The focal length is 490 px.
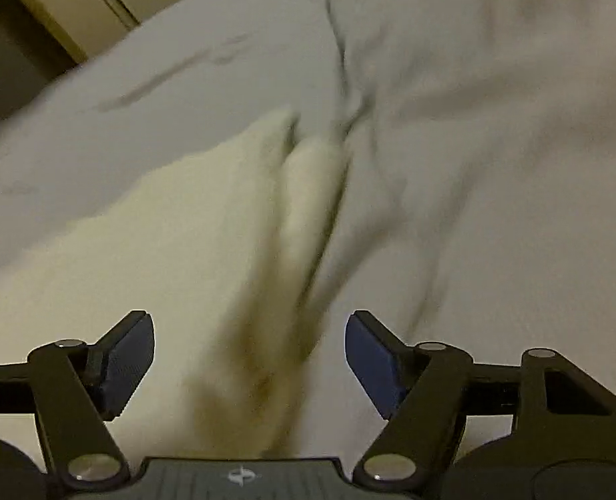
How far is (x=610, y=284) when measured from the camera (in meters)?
0.163

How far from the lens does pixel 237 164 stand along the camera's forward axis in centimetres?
35.4

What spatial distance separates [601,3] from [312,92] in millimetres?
227

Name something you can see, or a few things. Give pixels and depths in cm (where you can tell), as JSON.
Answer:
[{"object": "cream cloth", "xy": [148, 265]}, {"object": "bed", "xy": [515, 225], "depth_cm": 21.0}]

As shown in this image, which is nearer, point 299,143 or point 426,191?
point 426,191

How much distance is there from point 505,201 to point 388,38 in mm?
185

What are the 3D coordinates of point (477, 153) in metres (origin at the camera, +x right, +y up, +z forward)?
(0.091, 0.049, 0.250)

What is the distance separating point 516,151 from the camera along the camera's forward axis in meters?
0.234

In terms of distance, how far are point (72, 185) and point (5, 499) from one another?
587 millimetres

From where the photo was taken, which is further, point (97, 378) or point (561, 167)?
point (561, 167)

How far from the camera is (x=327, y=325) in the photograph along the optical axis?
0.769 feet

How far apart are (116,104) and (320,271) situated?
57.9cm

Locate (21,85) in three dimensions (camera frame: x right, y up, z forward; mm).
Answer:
(-1496, 862, 2198)

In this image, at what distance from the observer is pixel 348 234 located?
271mm

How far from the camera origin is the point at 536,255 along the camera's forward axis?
194 mm

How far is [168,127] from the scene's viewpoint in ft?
1.652

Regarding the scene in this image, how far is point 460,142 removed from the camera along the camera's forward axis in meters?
0.263

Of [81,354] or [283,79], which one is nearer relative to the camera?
[81,354]
